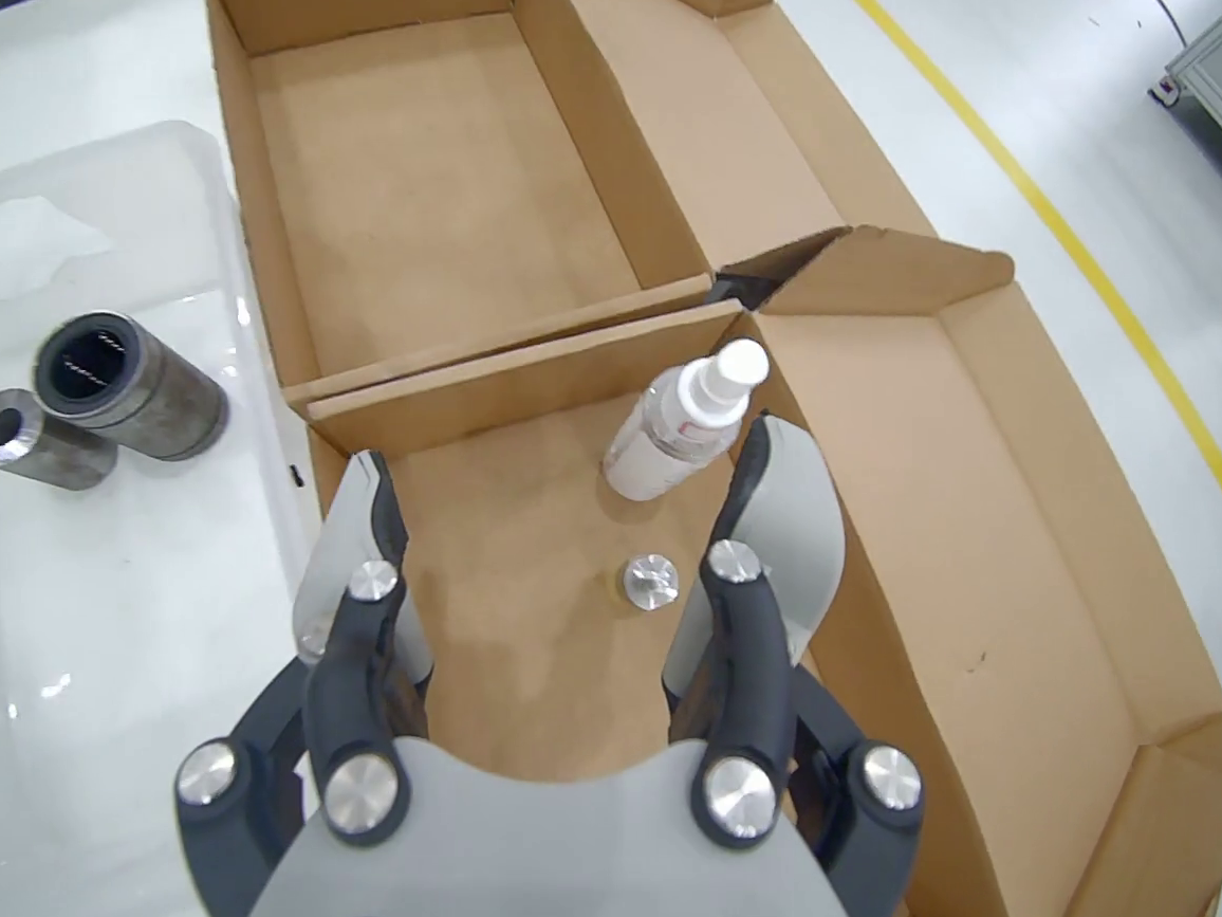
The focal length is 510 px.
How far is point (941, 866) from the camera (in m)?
0.21
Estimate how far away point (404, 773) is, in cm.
5.9
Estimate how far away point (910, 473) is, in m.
0.26
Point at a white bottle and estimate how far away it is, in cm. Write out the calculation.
Location: (687, 419)
Edge pixels: (659, 376), (714, 458)
Apparent size = sqrt((714 - 659)^2 + (458 - 376)^2) = 99 px
Actual size: about 3.8 cm
Distance = focal length * actual size / apparent size = 510 * 3.8 / 99 = 19.6 cm
